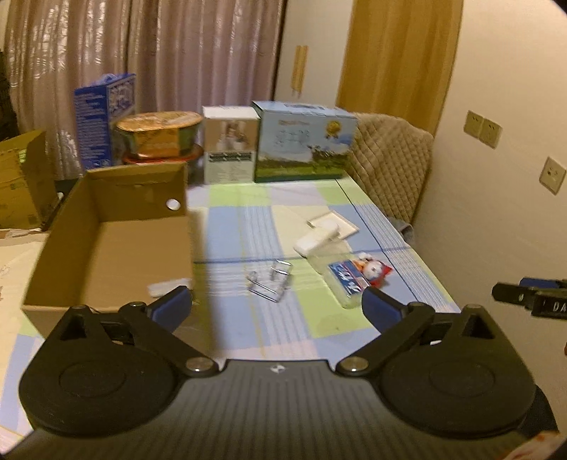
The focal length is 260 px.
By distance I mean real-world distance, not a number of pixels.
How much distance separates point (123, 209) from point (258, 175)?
35.4 cm

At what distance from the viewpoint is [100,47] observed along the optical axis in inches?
39.71

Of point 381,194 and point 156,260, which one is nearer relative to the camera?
point 156,260

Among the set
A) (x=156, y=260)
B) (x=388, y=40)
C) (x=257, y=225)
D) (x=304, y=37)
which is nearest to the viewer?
(x=156, y=260)

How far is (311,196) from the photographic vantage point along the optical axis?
2.252 feet

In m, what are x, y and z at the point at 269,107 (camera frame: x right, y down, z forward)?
(-0.019, -0.289, 0.614)

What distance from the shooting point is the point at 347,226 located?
23.34 inches

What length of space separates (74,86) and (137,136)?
1271mm

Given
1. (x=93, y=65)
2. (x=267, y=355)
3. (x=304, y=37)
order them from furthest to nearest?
(x=93, y=65)
(x=304, y=37)
(x=267, y=355)

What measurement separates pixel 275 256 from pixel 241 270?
7.4 centimetres

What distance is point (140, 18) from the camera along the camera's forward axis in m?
0.947

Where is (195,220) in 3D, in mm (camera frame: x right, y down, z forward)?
(-176, -7, 549)

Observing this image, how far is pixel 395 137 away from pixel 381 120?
3.51 inches

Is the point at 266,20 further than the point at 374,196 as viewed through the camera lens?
Yes

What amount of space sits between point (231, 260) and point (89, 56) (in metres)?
1.557

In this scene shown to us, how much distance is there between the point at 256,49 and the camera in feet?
4.338

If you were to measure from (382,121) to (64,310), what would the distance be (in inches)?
37.58

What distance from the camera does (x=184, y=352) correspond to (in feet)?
0.212

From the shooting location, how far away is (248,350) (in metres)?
0.331

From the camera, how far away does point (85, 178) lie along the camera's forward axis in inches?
16.06

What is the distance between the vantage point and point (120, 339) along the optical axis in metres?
0.078

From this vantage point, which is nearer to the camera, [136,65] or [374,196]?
[374,196]

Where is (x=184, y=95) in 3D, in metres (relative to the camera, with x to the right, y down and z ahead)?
(-0.556, -0.771, 1.378)
